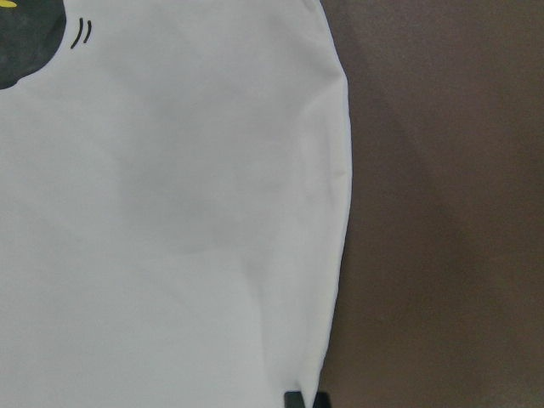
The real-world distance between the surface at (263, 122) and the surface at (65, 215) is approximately 14 cm.
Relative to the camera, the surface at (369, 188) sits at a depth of 22 cm.
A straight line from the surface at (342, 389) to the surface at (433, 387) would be 5 cm long.
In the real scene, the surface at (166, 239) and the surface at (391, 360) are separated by 15 cm, point to point.
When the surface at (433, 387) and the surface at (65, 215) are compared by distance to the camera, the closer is the surface at (433, 387).
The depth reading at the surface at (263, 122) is 23 cm.
